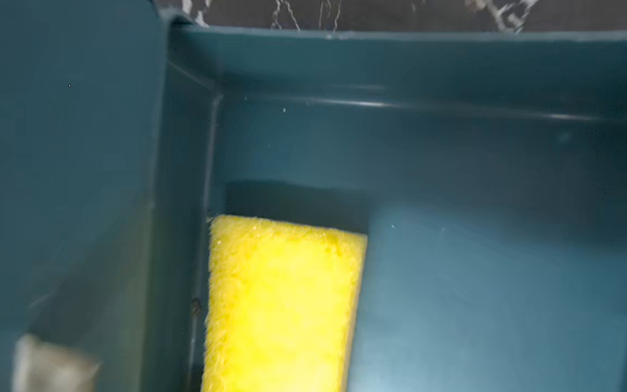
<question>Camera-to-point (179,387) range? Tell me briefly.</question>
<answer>About 18.2 cm.</answer>
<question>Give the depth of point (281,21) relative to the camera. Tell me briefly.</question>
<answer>About 19.1 cm from the camera.</answer>
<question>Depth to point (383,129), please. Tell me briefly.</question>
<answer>16.8 cm.</answer>
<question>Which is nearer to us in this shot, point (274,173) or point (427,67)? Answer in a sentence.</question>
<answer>The closer one is point (427,67).</answer>
